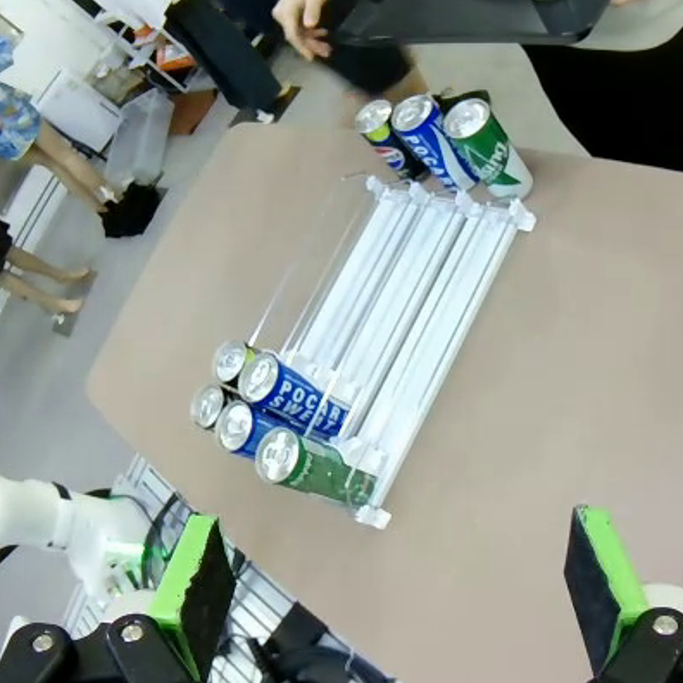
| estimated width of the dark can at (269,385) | 0.048 m |
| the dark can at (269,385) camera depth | 0.601 m |
